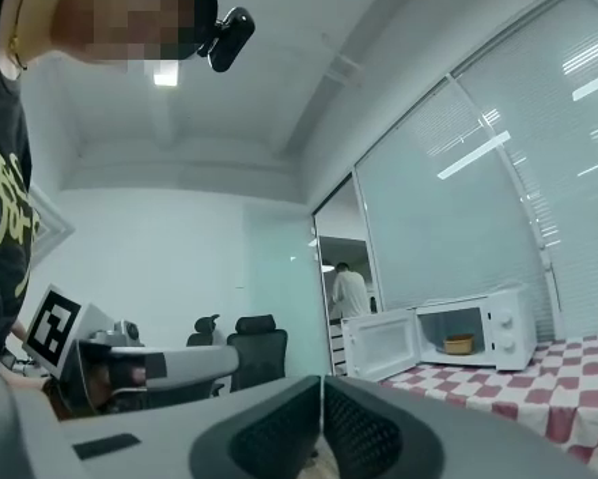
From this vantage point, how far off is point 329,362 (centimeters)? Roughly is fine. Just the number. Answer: 192
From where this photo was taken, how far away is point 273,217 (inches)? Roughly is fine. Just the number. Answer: 97
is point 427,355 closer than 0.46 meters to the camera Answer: no
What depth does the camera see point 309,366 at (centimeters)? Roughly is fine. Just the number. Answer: 185
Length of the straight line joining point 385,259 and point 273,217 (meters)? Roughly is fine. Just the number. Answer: 1.45
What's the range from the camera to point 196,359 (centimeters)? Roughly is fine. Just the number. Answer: 12
